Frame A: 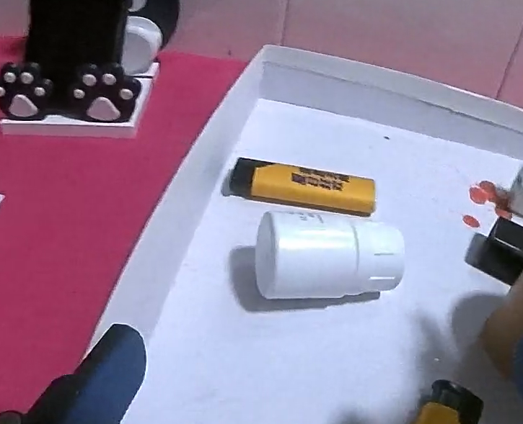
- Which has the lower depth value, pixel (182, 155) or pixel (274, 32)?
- Closer: pixel (182, 155)
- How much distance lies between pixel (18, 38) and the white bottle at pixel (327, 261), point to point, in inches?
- roughly 14.7 inches
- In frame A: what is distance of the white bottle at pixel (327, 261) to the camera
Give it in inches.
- About 6.7 inches from the camera.
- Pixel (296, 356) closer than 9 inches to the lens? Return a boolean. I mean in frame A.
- true
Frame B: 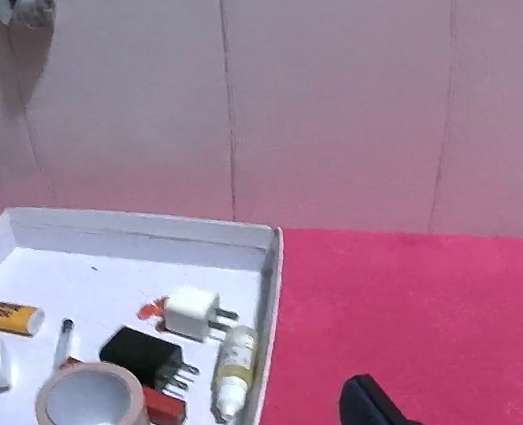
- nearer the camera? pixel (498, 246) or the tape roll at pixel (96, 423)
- the tape roll at pixel (96, 423)
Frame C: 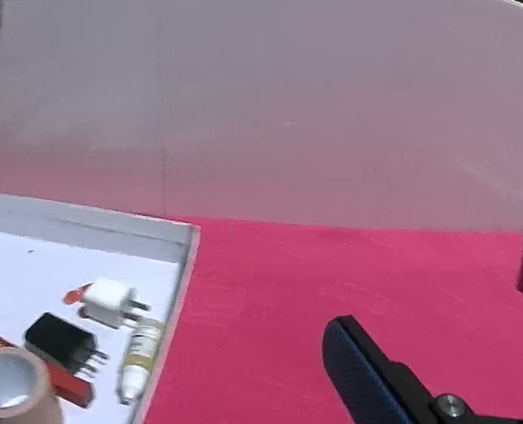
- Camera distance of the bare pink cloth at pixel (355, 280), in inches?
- Approximately 13.7 inches.
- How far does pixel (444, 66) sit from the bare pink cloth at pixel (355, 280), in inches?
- ~8.1 inches
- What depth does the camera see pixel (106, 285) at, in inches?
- Roughly 10.8 inches from the viewpoint.
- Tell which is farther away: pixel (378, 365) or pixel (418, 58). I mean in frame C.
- Farther: pixel (418, 58)
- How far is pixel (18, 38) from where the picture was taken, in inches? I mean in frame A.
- I'd estimate 14.2 inches.
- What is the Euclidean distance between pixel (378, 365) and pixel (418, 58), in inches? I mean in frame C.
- Around 12.3 inches.
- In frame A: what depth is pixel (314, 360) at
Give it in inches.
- Roughly 6.8 inches from the viewpoint.
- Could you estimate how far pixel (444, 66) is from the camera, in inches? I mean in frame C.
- Approximately 13.2 inches.
